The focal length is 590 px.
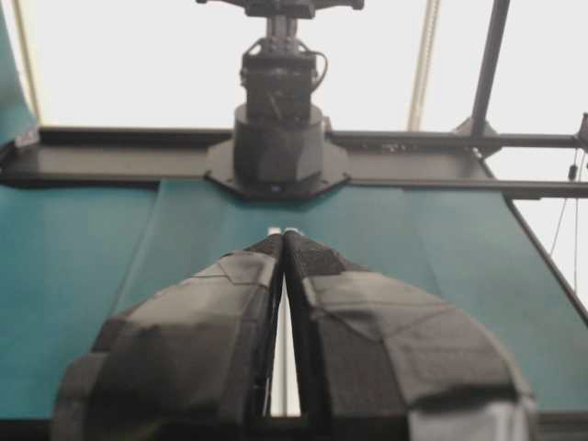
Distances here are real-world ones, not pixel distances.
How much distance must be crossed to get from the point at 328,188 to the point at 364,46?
24.66 inches

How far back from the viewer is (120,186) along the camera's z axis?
0.717m

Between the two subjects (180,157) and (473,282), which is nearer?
(473,282)

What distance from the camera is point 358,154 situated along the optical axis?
0.818 meters

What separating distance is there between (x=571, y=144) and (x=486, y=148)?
130 millimetres

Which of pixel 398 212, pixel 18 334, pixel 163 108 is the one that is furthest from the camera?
pixel 163 108

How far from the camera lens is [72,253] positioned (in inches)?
23.33

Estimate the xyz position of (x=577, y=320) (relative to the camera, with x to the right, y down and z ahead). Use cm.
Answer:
(25.7, 9.0, 50.9)

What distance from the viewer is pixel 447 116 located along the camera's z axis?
4.238 feet

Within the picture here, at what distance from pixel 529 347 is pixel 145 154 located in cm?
54.3

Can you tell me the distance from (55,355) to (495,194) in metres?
0.521

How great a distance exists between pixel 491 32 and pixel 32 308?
0.682m

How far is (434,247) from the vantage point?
1.991 ft

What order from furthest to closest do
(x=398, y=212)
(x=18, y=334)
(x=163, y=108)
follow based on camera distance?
(x=163, y=108)
(x=398, y=212)
(x=18, y=334)

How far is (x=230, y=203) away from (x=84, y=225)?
162 millimetres

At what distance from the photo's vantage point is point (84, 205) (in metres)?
0.679

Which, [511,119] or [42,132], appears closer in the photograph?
[42,132]

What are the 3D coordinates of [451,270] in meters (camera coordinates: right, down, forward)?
(0.164, 0.053, 0.571)

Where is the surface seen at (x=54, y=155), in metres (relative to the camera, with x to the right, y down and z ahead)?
(-0.313, -0.084, 0.799)

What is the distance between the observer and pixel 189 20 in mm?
1150

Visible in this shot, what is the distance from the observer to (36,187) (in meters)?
0.717

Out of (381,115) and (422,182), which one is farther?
(381,115)

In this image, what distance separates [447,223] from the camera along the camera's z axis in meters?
0.649
